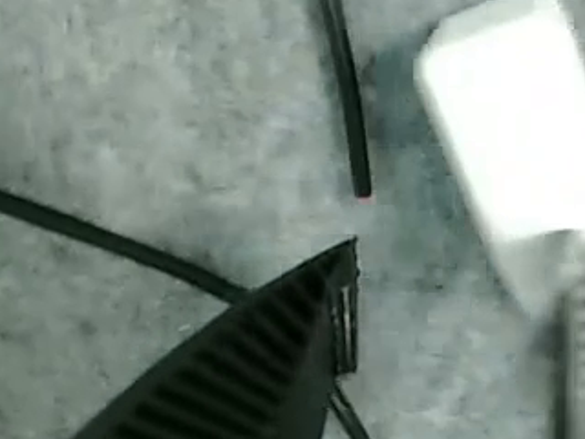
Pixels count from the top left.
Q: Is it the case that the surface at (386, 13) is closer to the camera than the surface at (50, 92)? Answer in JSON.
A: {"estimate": true}
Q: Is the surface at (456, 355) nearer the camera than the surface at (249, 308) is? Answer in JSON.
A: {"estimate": false}
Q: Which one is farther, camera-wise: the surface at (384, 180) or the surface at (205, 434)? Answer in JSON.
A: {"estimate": "surface at (384, 180)"}
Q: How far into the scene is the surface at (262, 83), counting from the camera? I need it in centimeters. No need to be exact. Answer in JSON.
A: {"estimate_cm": 15}
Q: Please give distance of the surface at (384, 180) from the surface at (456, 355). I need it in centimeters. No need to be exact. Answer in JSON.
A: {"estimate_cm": 4}
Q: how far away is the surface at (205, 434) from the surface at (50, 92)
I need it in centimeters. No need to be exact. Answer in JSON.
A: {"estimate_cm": 9}
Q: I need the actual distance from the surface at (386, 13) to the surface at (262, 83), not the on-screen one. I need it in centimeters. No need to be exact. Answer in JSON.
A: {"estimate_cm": 3}
